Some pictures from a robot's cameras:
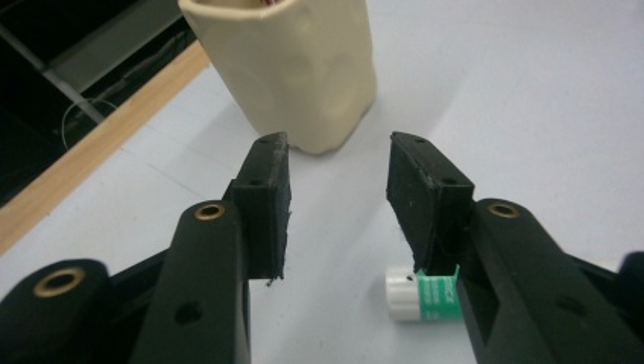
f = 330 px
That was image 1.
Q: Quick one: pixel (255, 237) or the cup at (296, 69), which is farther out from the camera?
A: I think the cup at (296, 69).
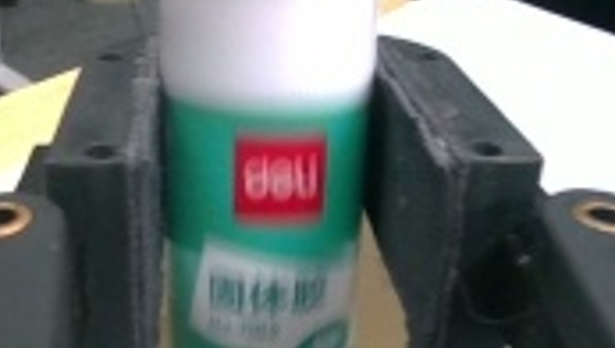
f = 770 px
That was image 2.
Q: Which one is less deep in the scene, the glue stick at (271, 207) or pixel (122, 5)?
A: Going with the glue stick at (271, 207).
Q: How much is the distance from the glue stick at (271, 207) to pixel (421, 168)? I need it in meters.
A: Approximately 0.020 m.
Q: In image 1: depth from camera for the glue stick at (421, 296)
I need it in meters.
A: The glue stick at (421, 296) sits about 0.144 m away.
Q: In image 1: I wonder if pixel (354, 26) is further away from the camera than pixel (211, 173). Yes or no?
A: no
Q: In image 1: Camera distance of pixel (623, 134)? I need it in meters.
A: The camera is 0.187 m from pixel (623, 134).
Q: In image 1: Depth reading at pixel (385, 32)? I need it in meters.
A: Maybe 0.300 m.
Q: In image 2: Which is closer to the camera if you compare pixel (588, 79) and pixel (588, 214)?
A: Pretty sure it's pixel (588, 214).
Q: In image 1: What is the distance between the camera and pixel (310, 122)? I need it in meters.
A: It's roughly 0.201 m from the lens.
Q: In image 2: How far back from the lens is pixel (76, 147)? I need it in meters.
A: Maybe 0.082 m.
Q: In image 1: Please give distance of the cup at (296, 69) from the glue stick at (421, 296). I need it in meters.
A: Somewhere around 0.125 m.
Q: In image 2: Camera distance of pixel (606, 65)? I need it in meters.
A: That's 0.459 m.
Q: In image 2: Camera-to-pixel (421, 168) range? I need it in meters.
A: Its depth is about 0.089 m.
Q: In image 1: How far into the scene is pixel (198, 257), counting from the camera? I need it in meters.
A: It's 0.065 m away.
